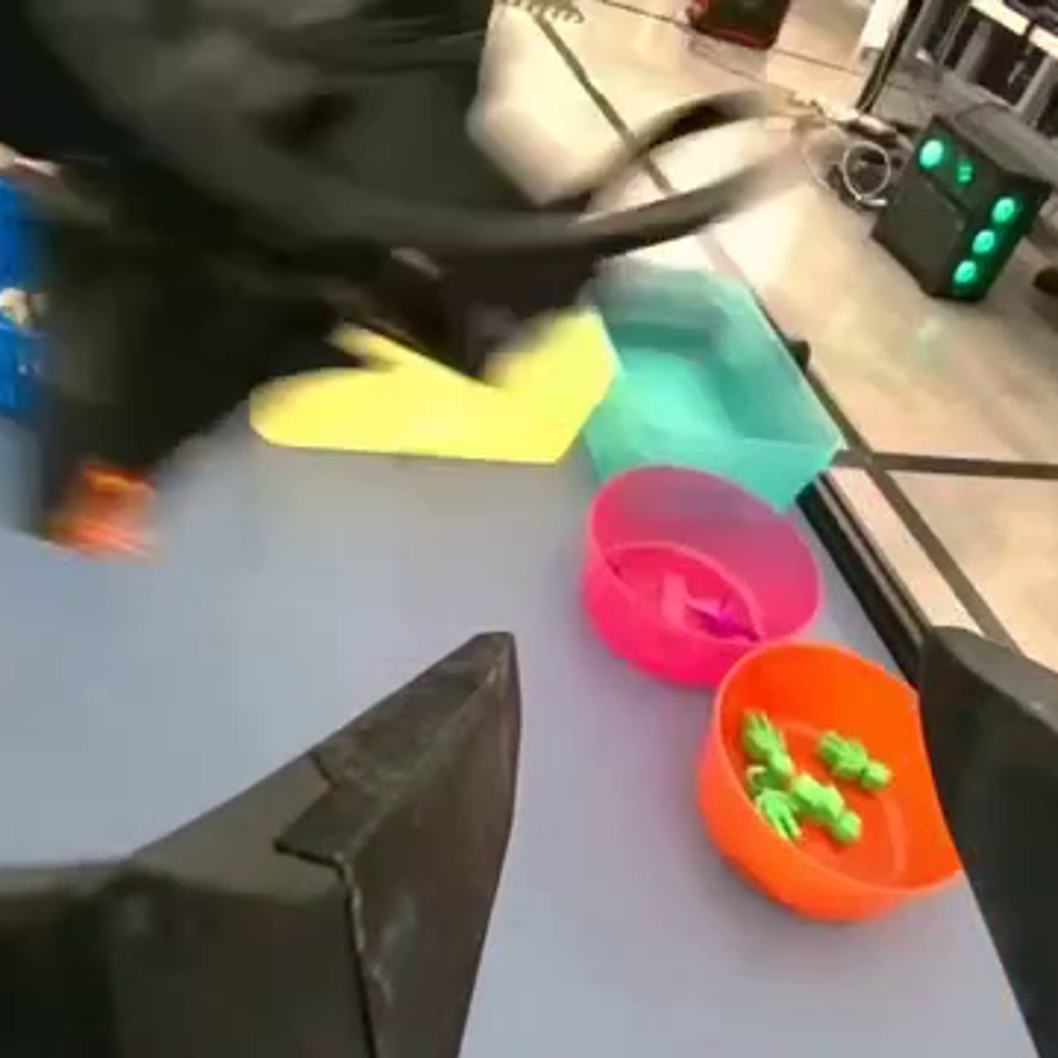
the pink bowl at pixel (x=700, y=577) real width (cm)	11.3
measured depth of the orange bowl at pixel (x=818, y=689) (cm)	43.6
